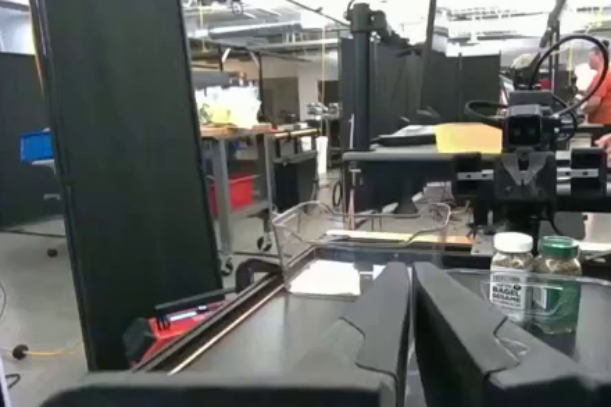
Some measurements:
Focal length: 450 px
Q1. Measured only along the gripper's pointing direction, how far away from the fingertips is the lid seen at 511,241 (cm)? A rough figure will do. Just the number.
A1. 39

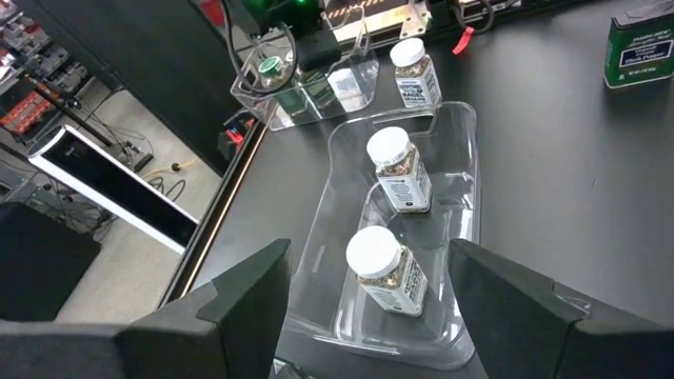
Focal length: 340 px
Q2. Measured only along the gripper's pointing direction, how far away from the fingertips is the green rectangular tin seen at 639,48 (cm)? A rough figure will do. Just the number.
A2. 30

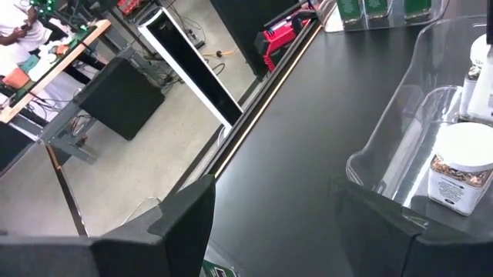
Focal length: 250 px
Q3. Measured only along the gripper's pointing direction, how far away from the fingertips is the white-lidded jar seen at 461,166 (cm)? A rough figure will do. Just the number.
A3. 9

